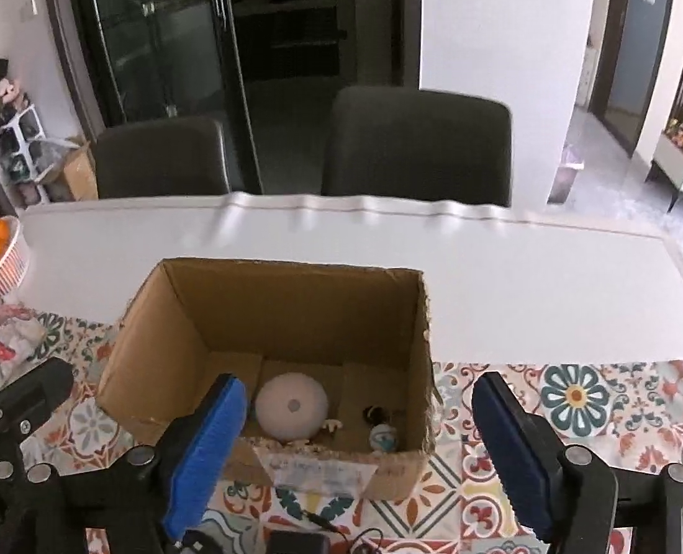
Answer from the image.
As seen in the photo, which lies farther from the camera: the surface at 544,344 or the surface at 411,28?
The surface at 411,28 is further away.
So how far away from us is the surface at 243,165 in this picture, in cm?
About 172.5 centimeters from the camera.
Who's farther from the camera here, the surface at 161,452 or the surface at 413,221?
The surface at 413,221 is the farther one.
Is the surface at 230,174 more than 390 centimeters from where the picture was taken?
no
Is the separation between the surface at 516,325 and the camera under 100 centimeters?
yes
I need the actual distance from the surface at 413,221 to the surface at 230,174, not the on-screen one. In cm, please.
approx 142.6 centimeters
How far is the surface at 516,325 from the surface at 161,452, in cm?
Looks like 43.3 centimeters.
